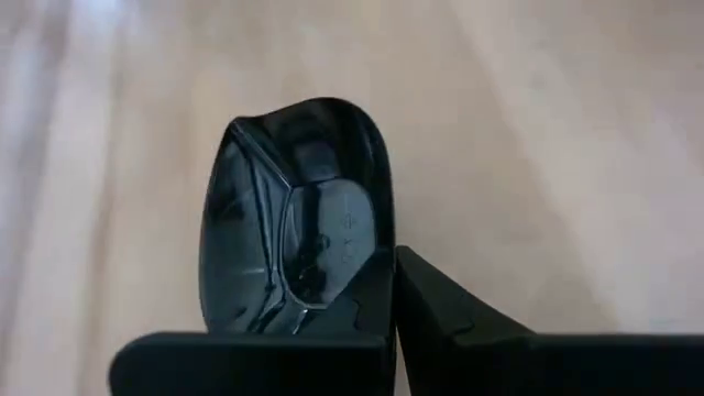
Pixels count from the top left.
Give me the range from the camera to the glossy black mini plate at pixel (288, 215).
Answer:
Approximately 4.5 inches.
Which sits in front relative to the camera, the point at (72, 196) or the point at (147, 329)?
Answer:
The point at (147, 329).
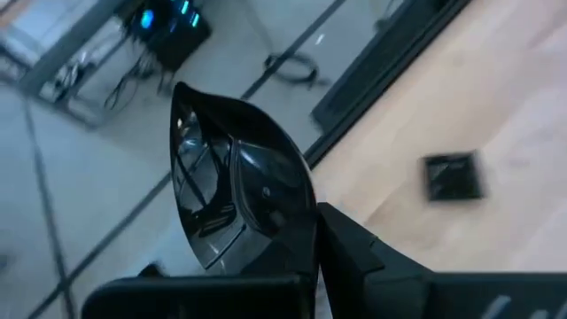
Give me the range from the camera to the glossy black mini shaped plate at pixel (232, 197).
Answer:
Approximately 5.0 inches.
Which sits in front relative to the camera, the point at (279, 88) or the point at (477, 126)?
Answer:
The point at (477, 126).
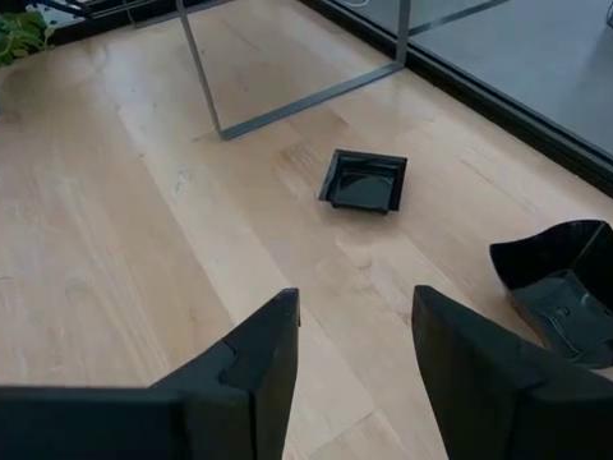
Give me the range from the camera to the square plate at pixel (364, 179).
Answer:
Approximately 13.5 inches.
Which sits in front relative to the camera, the point at (515, 24) or the point at (296, 220)?
Answer:
The point at (296, 220).
